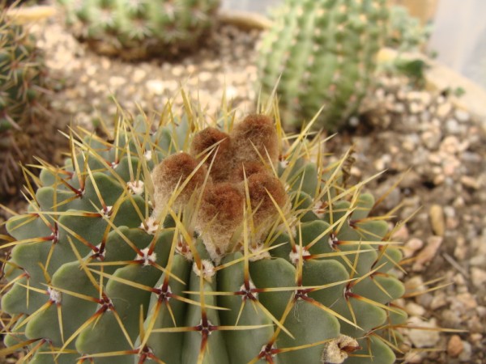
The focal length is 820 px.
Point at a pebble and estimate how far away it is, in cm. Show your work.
Location: (427, 252)
Edges: (414, 270), (440, 236)
Size in pixels = sqrt((440 - 414)^2 + (270 - 236)^2) = 43 px
Physical size ≈ 2.2 cm
Depth = focal length * physical size / size in pixels = 820 * 2.2 / 43 = 42.0 cm
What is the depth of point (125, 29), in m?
0.52
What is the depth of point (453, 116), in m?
0.51
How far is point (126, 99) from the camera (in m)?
0.51
